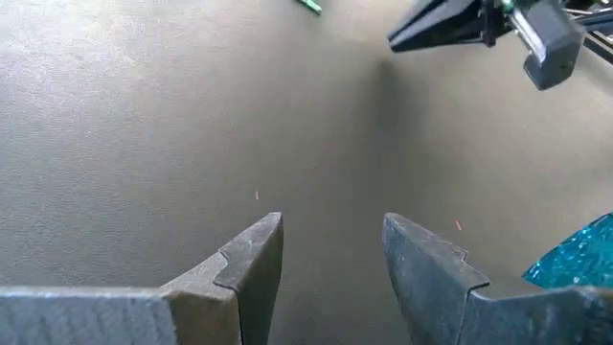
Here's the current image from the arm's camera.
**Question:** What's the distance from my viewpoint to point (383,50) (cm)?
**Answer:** ~27.7 centimetres

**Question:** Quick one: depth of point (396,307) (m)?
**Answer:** ~0.149 metres

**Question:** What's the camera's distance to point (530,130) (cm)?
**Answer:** ~28.8 centimetres

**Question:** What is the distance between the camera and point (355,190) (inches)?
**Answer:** ~7.1 inches

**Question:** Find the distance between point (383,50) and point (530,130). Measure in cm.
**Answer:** ~15.7 centimetres

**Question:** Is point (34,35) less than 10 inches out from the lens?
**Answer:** yep

